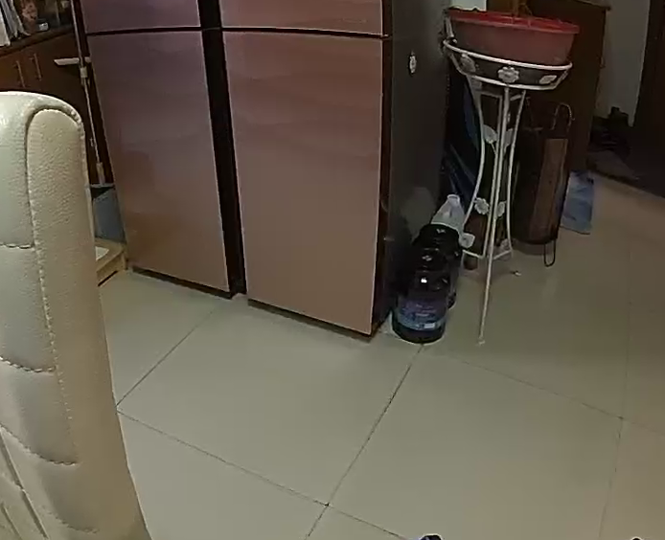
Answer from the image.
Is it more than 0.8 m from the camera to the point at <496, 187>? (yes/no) yes
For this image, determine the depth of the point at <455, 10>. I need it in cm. 133.4 cm
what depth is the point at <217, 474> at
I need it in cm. 118.0 cm
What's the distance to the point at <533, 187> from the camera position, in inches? 73.8 in
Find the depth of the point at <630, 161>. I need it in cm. 298.3 cm
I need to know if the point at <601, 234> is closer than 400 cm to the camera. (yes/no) yes
